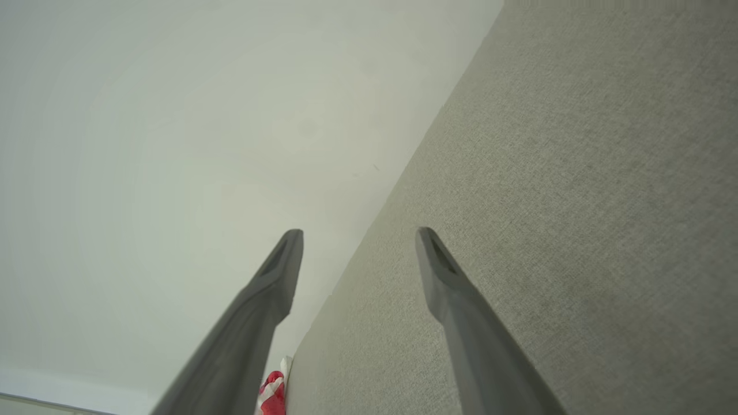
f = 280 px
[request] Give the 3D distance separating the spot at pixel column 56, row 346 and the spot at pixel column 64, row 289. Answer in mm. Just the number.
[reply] 285
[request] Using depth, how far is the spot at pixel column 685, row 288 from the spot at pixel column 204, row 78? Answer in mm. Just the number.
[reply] 638
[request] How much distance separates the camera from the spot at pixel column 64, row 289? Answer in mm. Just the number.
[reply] 699
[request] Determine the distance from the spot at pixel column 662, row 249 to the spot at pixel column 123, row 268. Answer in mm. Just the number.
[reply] 969
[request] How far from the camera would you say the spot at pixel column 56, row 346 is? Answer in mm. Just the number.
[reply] 809
